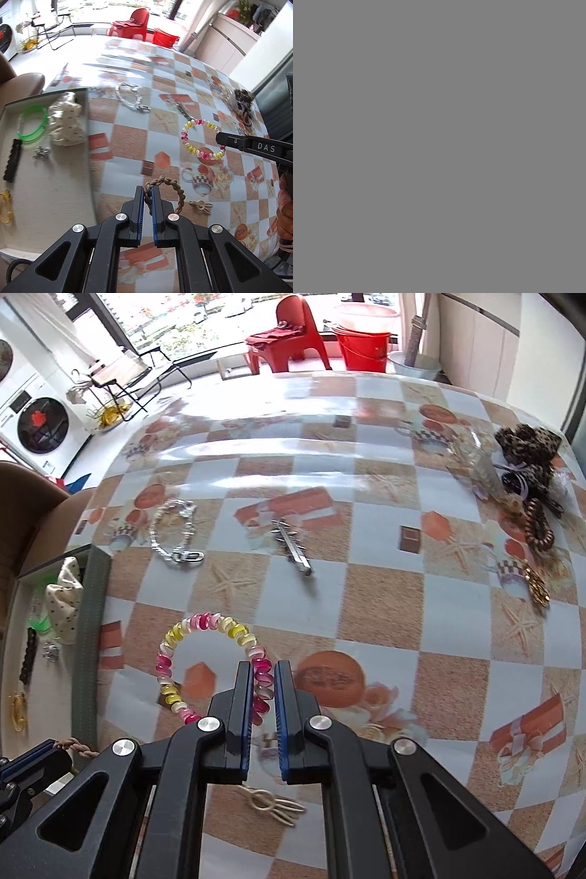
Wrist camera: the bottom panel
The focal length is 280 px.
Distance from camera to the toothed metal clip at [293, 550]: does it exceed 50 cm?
No
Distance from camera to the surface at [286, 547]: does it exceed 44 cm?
No
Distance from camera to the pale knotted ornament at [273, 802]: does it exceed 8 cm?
Yes
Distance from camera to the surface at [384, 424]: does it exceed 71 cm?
No
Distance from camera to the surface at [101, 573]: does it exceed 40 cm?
No
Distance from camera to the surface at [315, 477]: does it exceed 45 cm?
No
